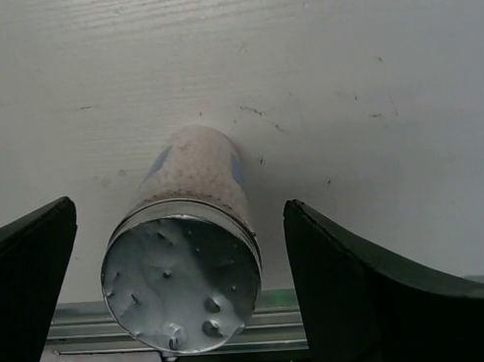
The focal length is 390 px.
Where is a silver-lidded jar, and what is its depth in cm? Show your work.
Position in the image: (181, 267)
Endpoints: (131, 208), (260, 283)
Size in pixels = sqrt((260 - 131)^2 + (283 - 208)^2) = 149 px
Actual size: about 5.3 cm
Depth = focal length * actual size / size in pixels = 390 * 5.3 / 149 = 13.9 cm
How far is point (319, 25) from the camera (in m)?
0.247
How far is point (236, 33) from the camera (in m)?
0.251
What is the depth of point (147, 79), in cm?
26.3
